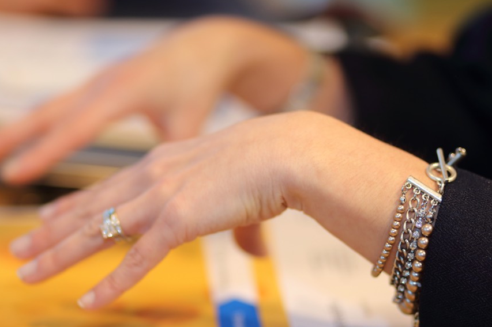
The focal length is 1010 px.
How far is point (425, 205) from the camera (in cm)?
37.0
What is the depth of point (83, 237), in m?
0.410
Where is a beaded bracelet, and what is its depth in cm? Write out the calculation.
Location: (414, 232)
Endpoints: (395, 301), (439, 148)
Size in the image = √((439 - 395)² + (301 - 148)²) = 159 px
True size ≈ 5.9 cm
Distance from the camera = focal length × true size / size in the image = 1010 × 5.9 / 159 = 37.5 cm
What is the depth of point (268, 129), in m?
0.393
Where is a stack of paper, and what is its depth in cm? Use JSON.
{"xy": [18, 71], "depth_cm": 59.9}
